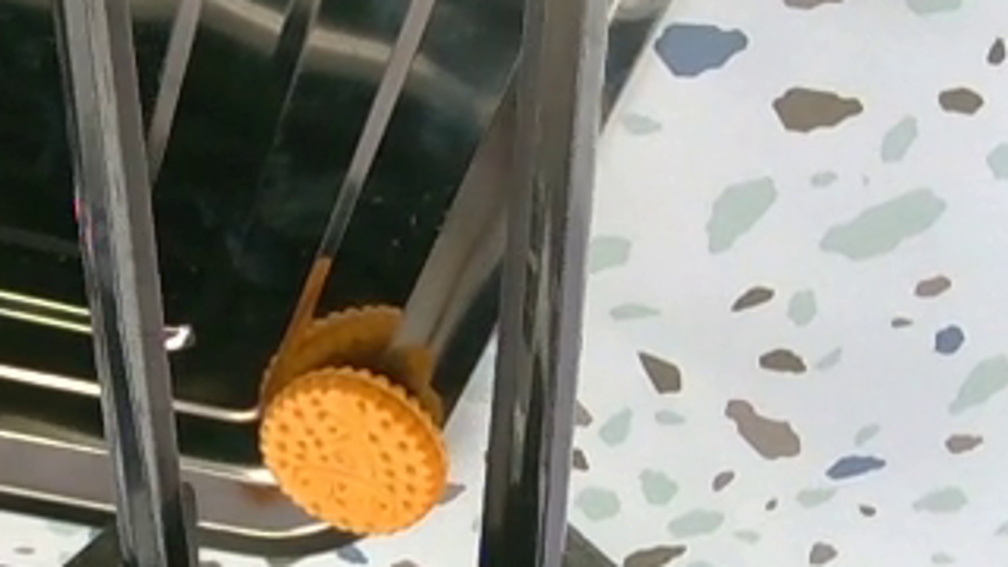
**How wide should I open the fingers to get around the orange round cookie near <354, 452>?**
That'd be about 4.8 cm.

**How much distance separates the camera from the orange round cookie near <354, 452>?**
Roughly 30.9 cm.

